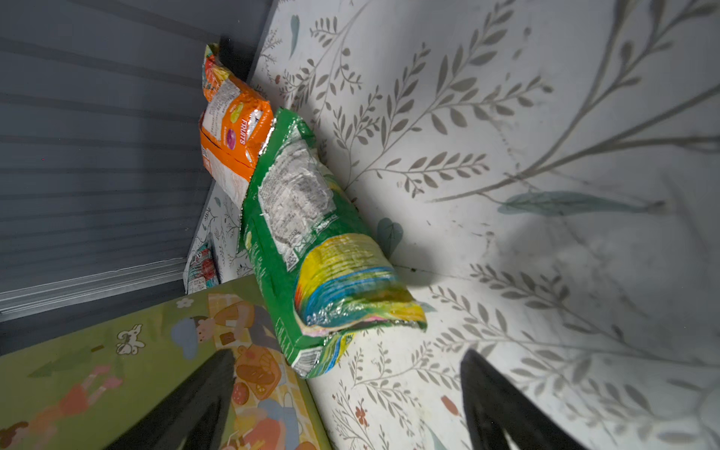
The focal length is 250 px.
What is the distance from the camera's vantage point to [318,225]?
15.4 cm

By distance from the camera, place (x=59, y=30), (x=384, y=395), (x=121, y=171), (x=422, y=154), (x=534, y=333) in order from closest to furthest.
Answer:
(x=534, y=333)
(x=422, y=154)
(x=384, y=395)
(x=59, y=30)
(x=121, y=171)

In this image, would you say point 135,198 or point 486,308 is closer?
point 486,308

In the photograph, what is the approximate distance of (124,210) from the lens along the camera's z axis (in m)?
0.45

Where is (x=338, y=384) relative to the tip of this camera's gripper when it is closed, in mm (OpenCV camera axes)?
(-6, 78, 115)

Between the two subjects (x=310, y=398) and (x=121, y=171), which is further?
(x=121, y=171)

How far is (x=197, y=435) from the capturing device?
0.257 ft

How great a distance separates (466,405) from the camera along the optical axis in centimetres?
8.9

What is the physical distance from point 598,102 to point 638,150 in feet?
0.06

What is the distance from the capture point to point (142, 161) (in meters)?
0.36

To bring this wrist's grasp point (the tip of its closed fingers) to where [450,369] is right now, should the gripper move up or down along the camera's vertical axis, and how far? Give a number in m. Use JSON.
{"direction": "down", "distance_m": 0.023}

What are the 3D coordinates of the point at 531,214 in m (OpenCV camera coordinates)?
(0.072, -0.002, 0.098)

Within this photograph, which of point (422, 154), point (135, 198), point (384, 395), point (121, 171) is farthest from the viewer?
point (135, 198)

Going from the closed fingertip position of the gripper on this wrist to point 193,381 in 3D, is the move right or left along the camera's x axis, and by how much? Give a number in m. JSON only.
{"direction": "left", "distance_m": 0.045}

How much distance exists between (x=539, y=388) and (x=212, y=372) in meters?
0.12

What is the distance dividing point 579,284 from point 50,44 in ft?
1.28

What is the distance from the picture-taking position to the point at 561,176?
0.295ft

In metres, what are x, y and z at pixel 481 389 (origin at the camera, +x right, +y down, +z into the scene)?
(0.042, 0.050, 0.079)

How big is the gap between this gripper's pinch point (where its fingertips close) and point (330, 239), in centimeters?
6.6

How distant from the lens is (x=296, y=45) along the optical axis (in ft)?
0.65

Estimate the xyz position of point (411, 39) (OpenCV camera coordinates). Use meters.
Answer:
(0.032, -0.084, 0.126)

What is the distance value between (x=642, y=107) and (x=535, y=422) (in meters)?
0.09

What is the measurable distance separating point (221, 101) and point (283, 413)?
256mm

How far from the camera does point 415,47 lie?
0.411 feet

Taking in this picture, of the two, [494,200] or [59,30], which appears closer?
[494,200]

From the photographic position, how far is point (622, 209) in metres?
0.08

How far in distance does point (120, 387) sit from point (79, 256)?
1.724 feet
